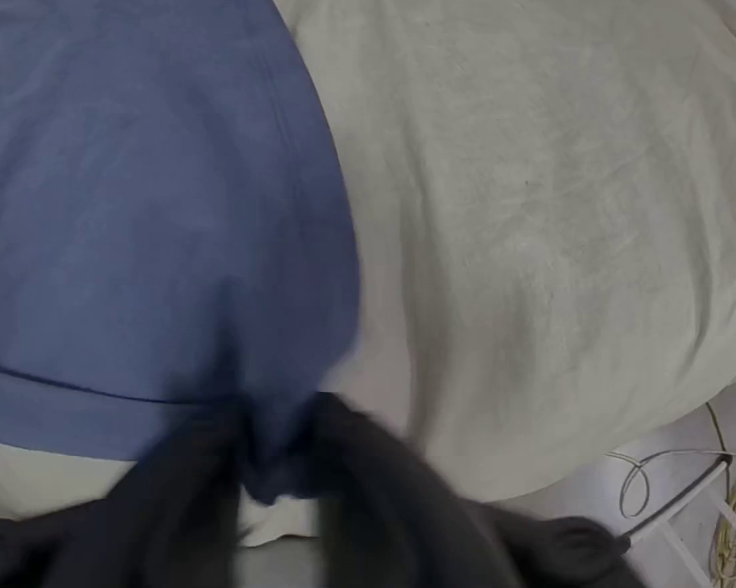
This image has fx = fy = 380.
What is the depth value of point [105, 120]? About 14 centimeters.
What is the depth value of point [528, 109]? About 15 centimeters.
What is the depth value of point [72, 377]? About 11 centimeters.
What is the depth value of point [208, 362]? About 12 centimeters.
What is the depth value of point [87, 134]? About 13 centimeters.
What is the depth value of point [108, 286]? About 12 centimeters.
